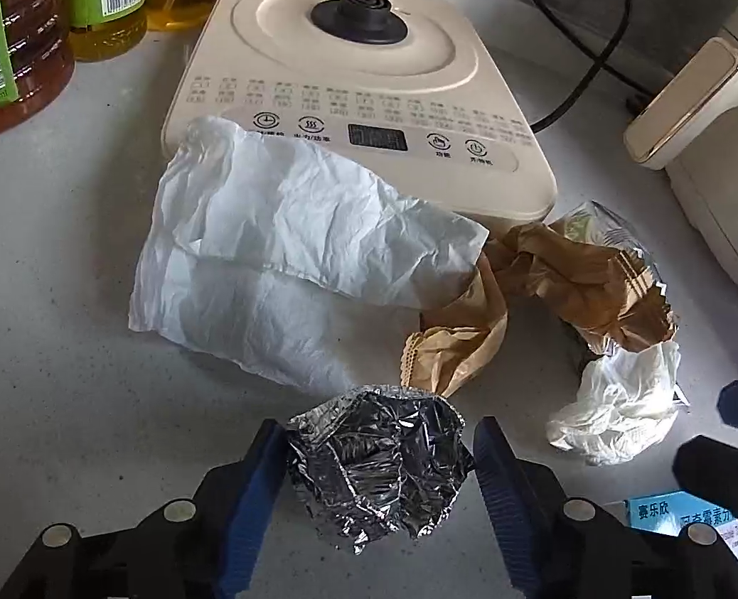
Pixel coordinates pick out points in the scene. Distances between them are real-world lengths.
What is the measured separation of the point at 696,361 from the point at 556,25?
0.270 m

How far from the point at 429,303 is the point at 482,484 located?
6.0 cm

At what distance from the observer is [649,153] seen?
8.94 inches

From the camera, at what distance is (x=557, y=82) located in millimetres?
305

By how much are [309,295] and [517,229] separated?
0.264ft

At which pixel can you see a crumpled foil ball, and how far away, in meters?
(377, 467), 0.094 meters

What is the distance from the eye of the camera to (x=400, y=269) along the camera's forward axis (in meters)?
0.139

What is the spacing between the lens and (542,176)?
0.180m

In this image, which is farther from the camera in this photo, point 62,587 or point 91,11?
point 91,11

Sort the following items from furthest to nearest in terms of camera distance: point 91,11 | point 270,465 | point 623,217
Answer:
point 623,217, point 91,11, point 270,465

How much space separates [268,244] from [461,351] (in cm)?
6.5

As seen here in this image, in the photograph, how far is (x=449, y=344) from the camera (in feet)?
0.422

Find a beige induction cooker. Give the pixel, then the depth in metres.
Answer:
(355, 61), 0.190 metres

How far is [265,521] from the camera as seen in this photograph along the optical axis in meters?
0.084

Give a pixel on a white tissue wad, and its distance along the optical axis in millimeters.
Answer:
[618,402], 127 millimeters

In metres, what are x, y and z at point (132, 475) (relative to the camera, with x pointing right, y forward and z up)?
(-0.071, 0.109, -0.052)

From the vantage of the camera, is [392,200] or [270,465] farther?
[392,200]

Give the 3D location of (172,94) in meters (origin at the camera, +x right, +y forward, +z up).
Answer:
(-0.101, 0.191, 0.106)

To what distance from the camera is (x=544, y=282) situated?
5.29 inches

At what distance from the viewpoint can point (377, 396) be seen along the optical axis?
0.321 feet
